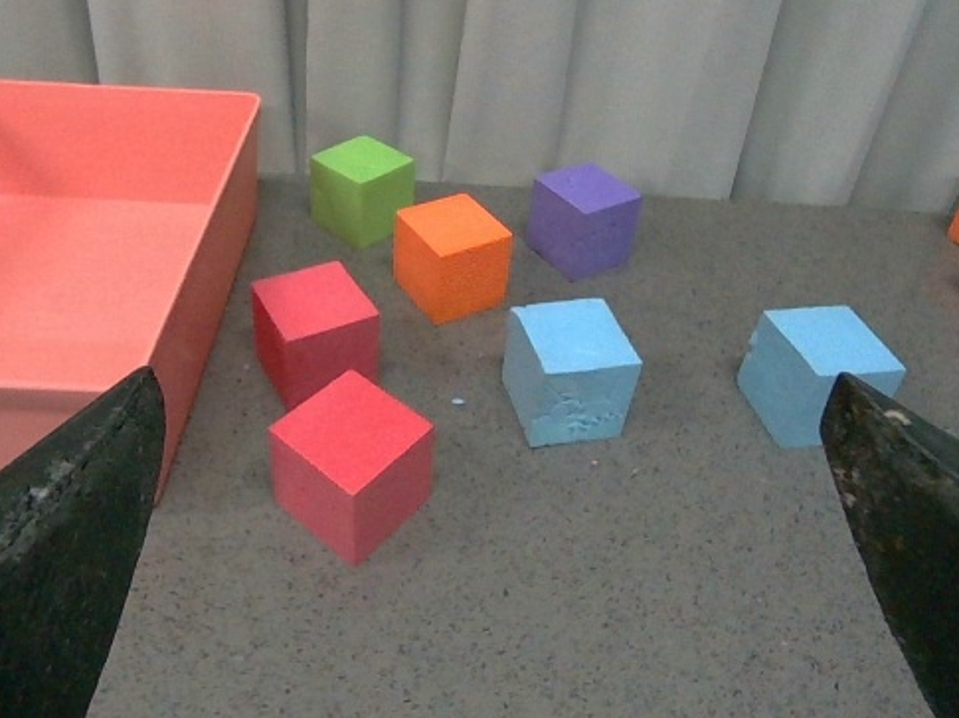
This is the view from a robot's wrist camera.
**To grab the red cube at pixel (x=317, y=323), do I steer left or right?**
Left, that's it.

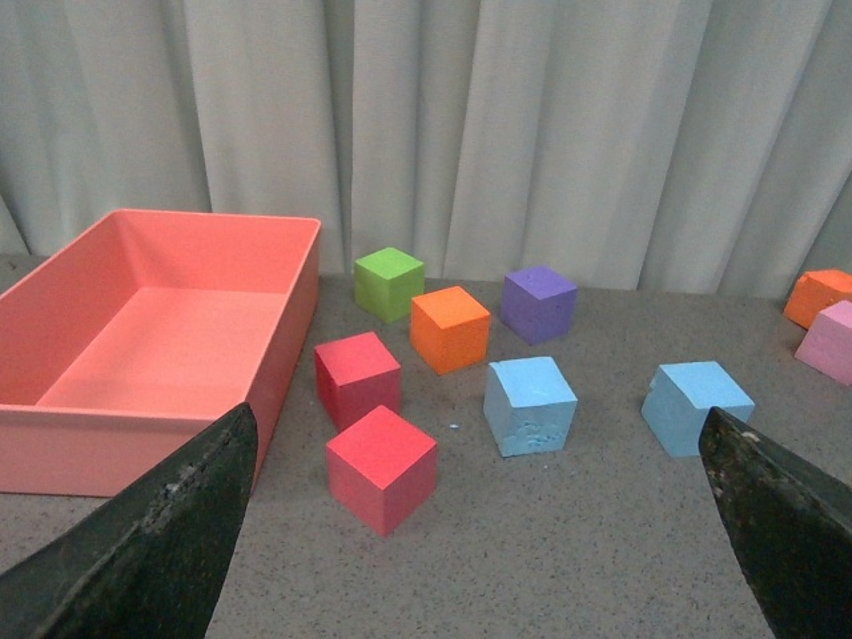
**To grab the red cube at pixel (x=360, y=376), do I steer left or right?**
Left, that's it.

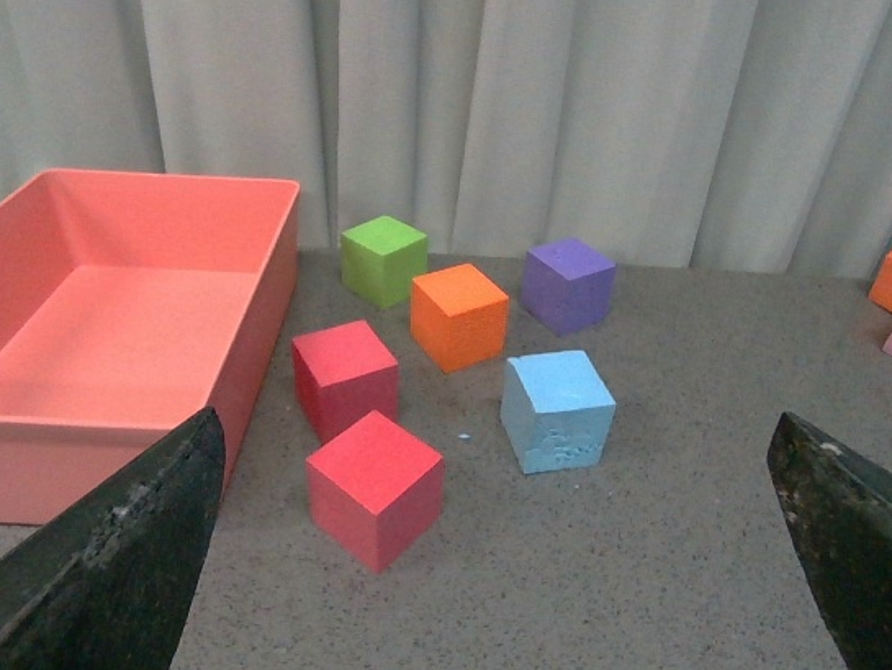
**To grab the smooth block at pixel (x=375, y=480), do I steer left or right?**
Left, that's it.

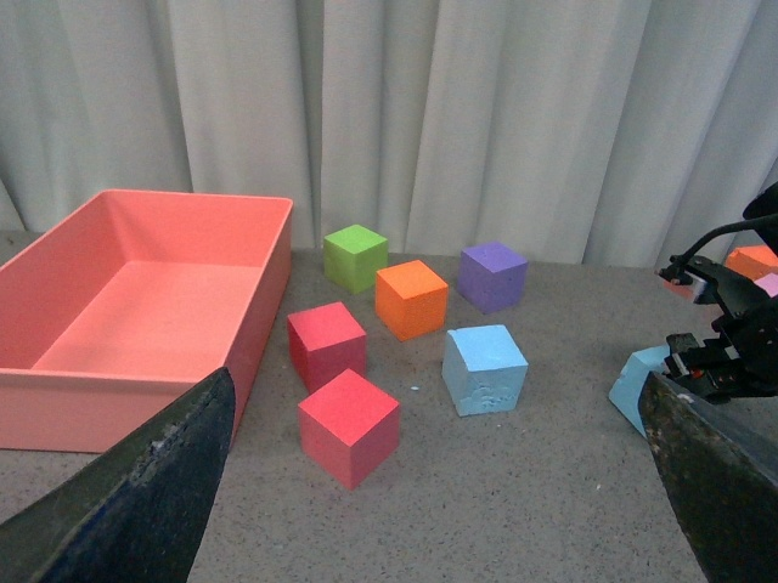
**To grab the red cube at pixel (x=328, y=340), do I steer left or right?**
Left, that's it.

